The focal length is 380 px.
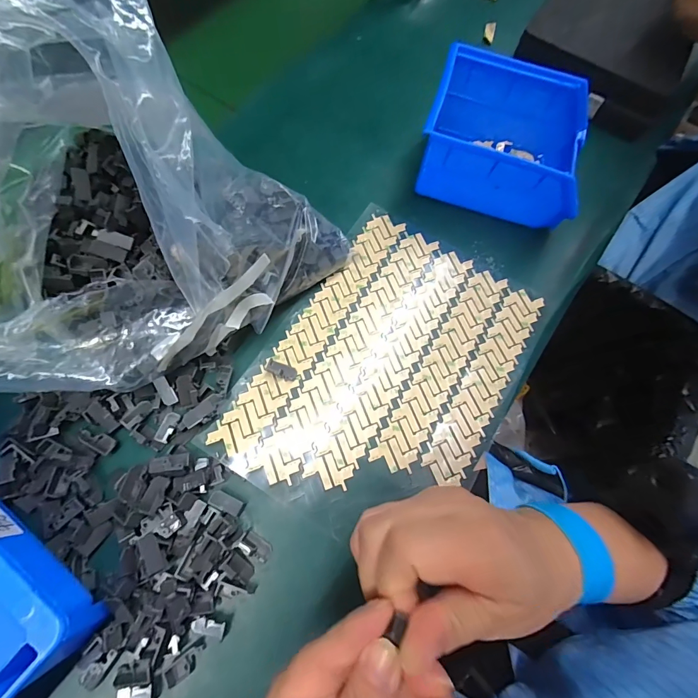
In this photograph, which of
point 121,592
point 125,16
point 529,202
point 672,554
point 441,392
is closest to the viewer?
point 125,16

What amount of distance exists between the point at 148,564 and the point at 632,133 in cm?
56.0

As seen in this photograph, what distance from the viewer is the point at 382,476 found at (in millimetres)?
263

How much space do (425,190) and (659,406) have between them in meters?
0.402

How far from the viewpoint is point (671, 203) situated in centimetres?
51.9

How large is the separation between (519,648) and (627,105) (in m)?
0.496

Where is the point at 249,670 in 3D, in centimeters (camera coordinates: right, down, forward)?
(-5.9, 19.2, 22.6)

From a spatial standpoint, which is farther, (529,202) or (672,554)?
(529,202)

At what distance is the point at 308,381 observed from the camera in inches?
11.10

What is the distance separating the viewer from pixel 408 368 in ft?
0.958

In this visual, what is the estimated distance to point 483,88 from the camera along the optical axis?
1.098ft

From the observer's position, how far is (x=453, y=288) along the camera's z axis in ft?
1.045

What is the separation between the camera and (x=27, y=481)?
0.783ft

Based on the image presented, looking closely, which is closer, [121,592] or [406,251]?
[121,592]

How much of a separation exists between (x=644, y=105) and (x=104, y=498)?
0.585 m

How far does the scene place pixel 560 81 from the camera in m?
0.314

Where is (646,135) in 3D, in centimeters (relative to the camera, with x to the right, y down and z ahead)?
(30.6, -21.9, 38.7)

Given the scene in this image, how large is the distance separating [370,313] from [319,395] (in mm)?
79

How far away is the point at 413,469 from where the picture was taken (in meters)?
0.265

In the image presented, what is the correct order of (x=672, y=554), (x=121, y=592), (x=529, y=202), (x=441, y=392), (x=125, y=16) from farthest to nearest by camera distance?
(x=529, y=202), (x=441, y=392), (x=121, y=592), (x=672, y=554), (x=125, y=16)

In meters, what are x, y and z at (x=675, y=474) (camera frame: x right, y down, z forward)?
(0.160, 0.062, 0.185)

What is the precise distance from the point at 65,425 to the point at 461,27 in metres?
0.556

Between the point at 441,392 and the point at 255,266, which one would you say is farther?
the point at 441,392
